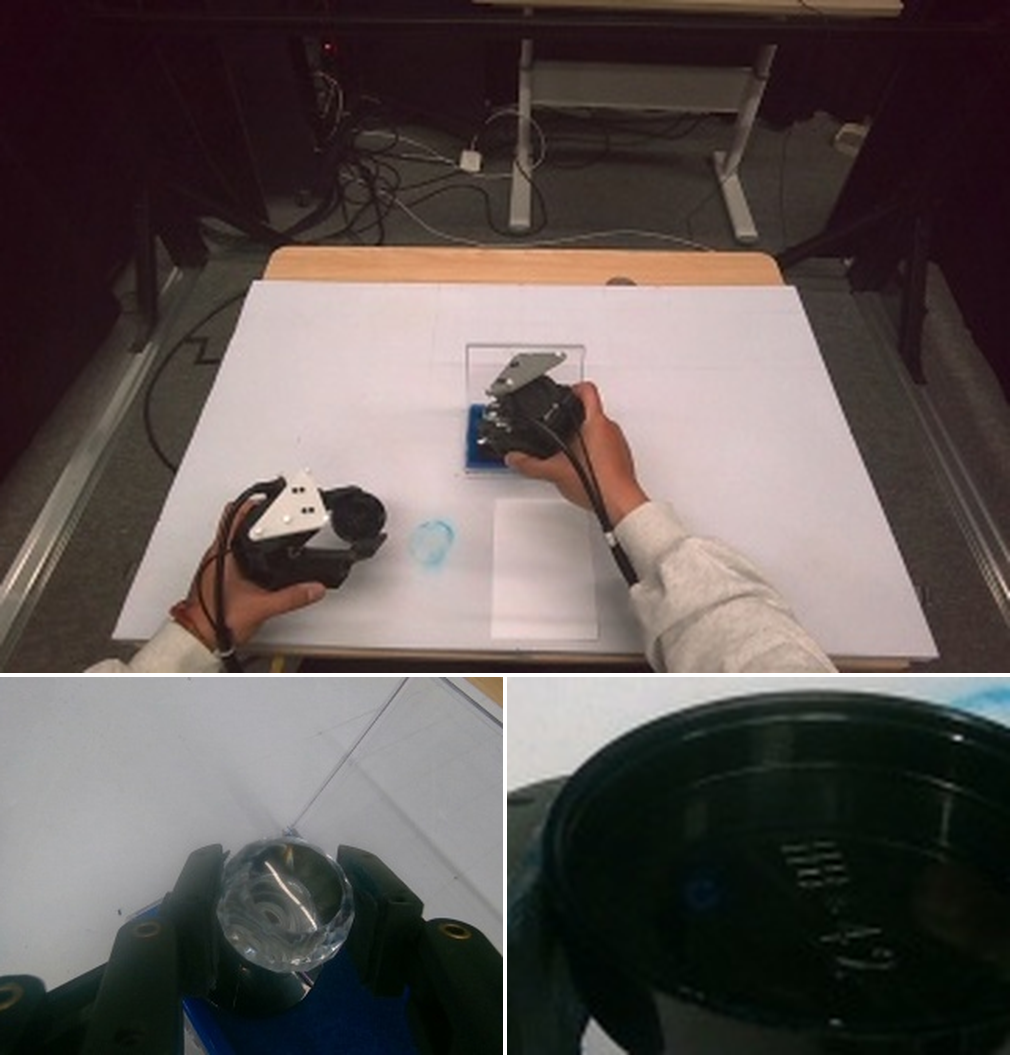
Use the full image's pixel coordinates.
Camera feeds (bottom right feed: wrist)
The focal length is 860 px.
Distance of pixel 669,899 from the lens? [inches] Estimated at 3.5 in.
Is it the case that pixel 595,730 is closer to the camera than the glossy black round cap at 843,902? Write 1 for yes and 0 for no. 0
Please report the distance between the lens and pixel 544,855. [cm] It's 7.9 cm away.
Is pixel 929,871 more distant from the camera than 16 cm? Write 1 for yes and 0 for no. 0
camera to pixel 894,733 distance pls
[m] 0.091 m, roughly.
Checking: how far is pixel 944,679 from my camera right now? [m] It's 0.178 m away.
